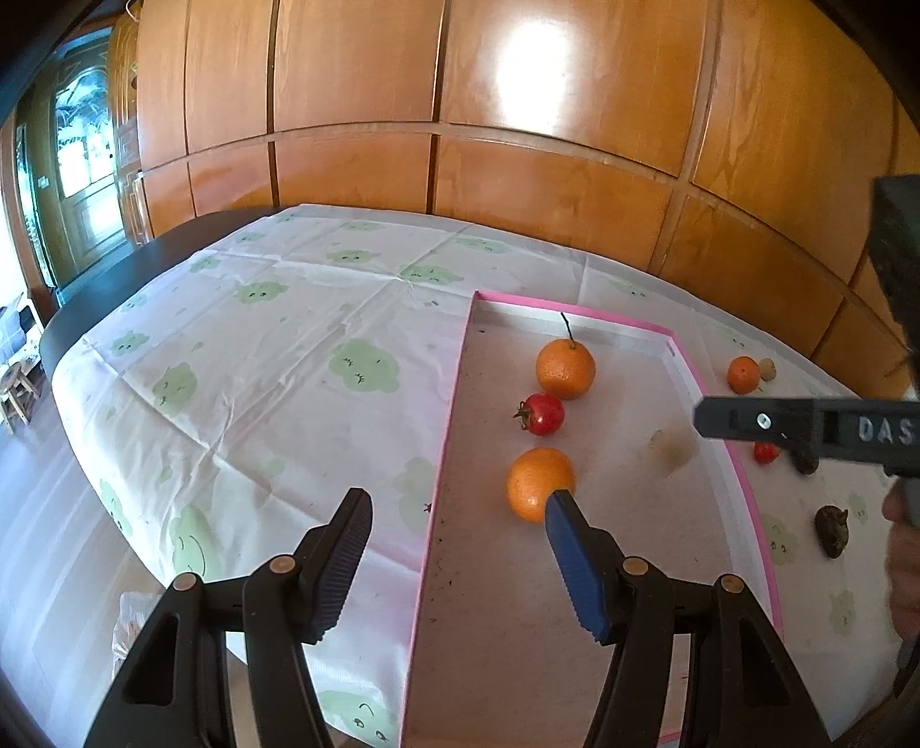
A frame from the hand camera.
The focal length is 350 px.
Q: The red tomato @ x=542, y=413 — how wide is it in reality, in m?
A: 0.028m
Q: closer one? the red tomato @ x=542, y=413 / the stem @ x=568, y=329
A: The red tomato
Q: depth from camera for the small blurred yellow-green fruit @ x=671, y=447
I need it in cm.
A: 21.1cm
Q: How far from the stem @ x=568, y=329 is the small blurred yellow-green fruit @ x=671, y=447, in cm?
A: 13.0cm
